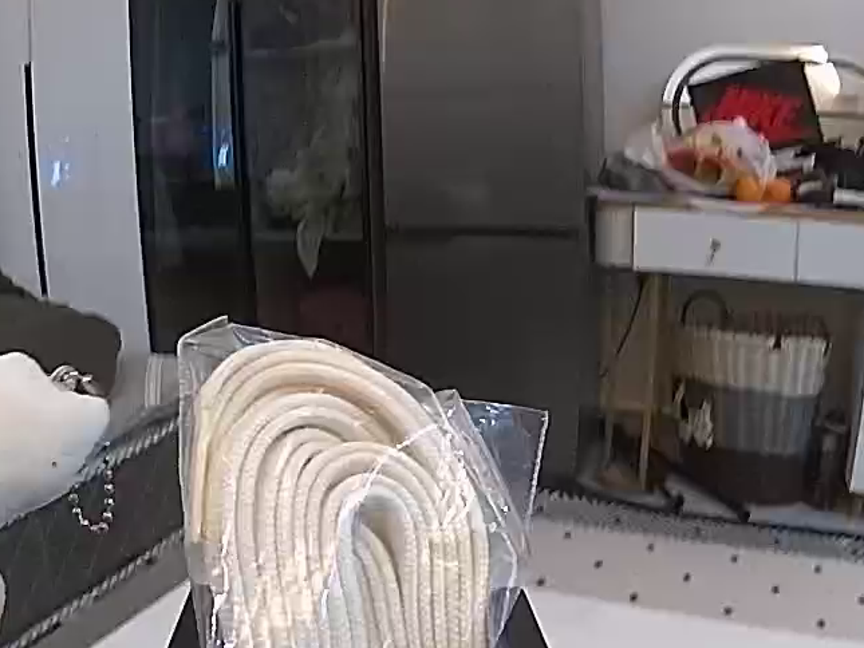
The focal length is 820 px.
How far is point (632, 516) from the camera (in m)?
1.810
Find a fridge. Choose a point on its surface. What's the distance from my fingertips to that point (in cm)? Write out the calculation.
Where the fingertips would meet: at (361, 636), depth ≈ 12.9 cm
Fridge: at (486, 133), depth ≈ 174.6 cm
Forward = object depth − fingertip depth = 174.6 − 12.9 = 161.7 cm
Right of the fingertips ≈ 29.3 cm
Down from the fingertips ≈ -65.7 cm
Straight-line distance = √(forward² + right² + down²) = √(161.7² + 29.3² + (-65.7)²) = 177.0 cm
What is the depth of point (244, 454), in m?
0.114
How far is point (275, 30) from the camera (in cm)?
199.2
